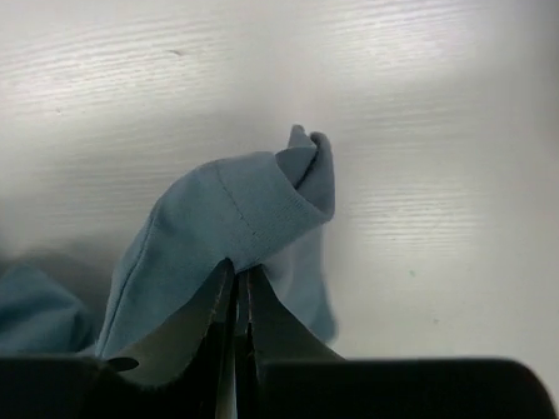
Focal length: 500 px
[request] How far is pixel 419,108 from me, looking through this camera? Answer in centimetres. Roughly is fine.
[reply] 33 centimetres
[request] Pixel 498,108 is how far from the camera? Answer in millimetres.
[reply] 325 millimetres
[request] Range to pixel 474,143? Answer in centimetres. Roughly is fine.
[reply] 33 centimetres
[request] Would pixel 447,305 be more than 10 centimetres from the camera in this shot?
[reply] Yes
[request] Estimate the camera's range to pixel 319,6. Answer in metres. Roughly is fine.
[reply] 0.31 metres
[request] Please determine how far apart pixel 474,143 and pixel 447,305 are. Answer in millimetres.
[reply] 122 millimetres
